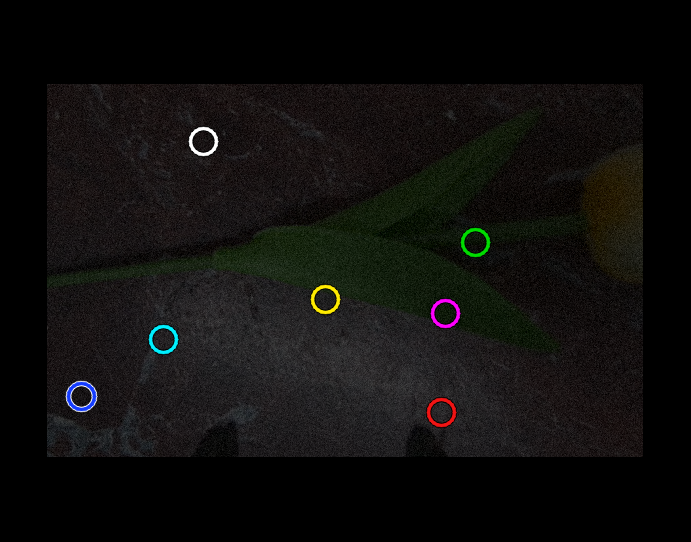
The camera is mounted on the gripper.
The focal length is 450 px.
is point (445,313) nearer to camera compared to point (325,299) yes
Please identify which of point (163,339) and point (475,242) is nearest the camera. point (475,242)
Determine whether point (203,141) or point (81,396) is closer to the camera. point (203,141)
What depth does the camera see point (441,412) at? 172 millimeters
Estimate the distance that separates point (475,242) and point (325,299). 58 millimeters
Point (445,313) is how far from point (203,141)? 105 millimeters
